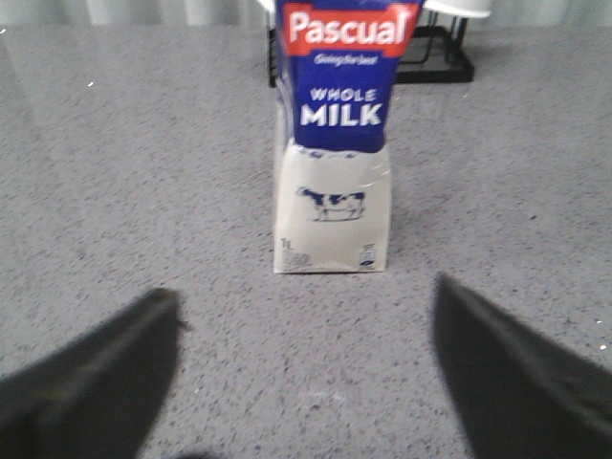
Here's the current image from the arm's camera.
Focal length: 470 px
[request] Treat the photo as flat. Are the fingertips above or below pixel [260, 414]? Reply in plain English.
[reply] In the photo, the fingertips are above pixel [260, 414].
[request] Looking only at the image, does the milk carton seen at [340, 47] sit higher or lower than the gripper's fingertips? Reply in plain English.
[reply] In the image, the milk carton seen at [340, 47] appears higher than the gripper's fingertips.
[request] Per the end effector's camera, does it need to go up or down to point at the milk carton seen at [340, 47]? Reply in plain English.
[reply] Looks like up.
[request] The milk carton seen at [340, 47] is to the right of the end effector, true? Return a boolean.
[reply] true
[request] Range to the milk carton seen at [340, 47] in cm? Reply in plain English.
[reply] The milk carton seen at [340, 47] sits about 20.2 cm away.
